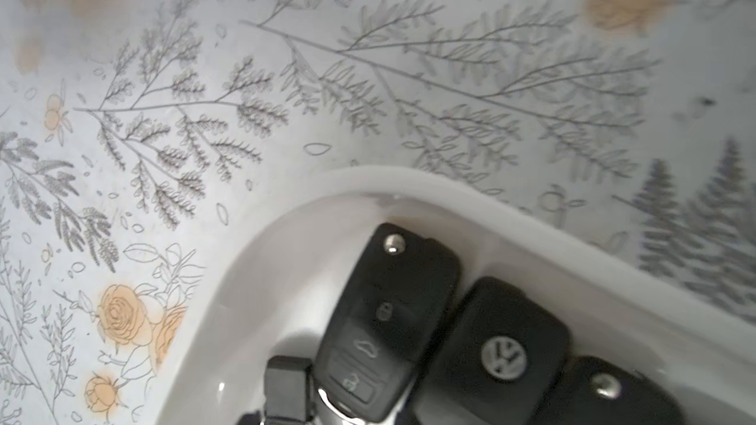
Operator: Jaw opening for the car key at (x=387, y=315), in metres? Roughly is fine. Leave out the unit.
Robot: 0.03
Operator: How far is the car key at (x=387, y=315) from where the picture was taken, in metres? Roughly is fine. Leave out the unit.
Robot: 0.13
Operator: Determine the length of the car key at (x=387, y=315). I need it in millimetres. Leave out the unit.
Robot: 65
